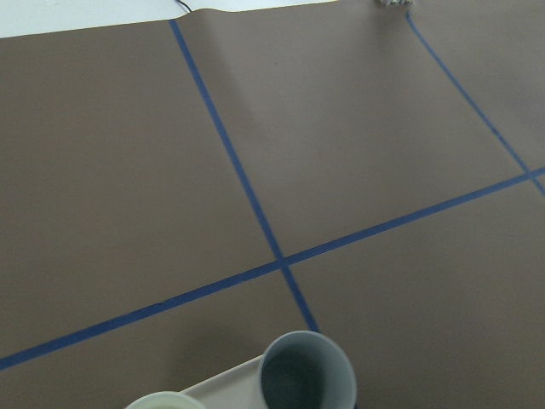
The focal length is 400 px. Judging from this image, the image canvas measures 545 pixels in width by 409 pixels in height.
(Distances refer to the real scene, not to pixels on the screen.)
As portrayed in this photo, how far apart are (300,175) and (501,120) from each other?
0.351m

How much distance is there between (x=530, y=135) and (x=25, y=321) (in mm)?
700

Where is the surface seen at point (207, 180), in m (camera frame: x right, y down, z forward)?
(-0.077, -0.031, 0.464)

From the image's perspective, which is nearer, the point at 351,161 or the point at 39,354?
the point at 39,354

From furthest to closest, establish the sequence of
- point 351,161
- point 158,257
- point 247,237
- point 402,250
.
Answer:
point 351,161
point 402,250
point 247,237
point 158,257

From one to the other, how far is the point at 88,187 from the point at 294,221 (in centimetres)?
23.1

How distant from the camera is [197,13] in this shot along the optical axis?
1.936 ft

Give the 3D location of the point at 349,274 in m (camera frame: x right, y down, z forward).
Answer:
(0.085, 0.076, 0.441)

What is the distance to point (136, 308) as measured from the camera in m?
0.384

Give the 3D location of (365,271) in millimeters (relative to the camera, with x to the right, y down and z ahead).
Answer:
(105, 73, 447)

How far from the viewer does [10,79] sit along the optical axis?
47.7 centimetres

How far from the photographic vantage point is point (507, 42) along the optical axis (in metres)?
0.712

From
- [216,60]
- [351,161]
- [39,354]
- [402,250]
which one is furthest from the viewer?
[216,60]

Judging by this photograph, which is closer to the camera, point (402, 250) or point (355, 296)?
point (355, 296)

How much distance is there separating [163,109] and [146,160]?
8.0cm

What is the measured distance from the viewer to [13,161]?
430mm

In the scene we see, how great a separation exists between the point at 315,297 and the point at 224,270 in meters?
0.101

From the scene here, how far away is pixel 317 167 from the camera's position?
502mm

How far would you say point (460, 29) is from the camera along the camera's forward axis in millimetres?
703

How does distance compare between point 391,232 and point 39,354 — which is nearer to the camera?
point 39,354

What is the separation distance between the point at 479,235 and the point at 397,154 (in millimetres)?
146

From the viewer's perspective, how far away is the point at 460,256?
479 mm

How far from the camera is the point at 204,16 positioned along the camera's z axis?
0.590 m
